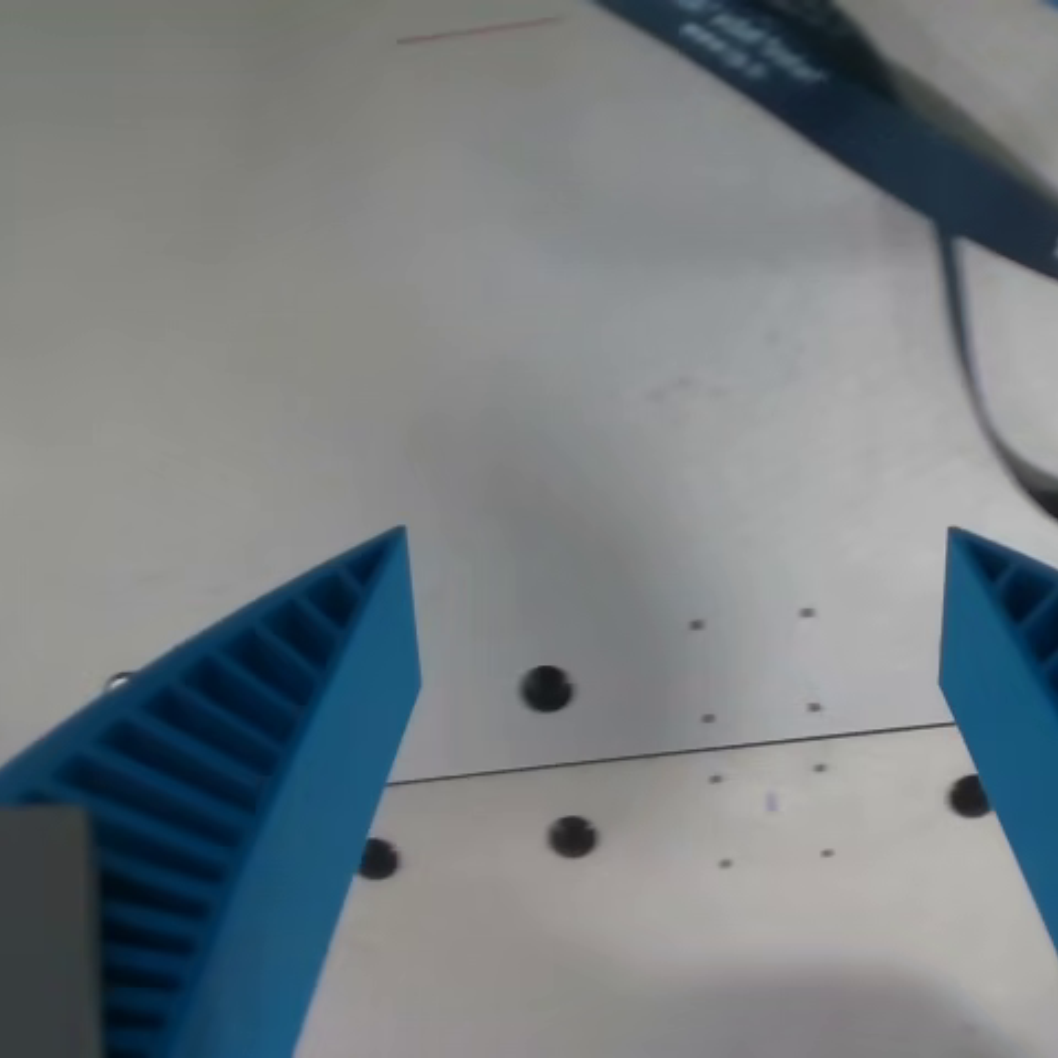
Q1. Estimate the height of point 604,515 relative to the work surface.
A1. 0.0 inches

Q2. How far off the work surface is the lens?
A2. 15.3 inches

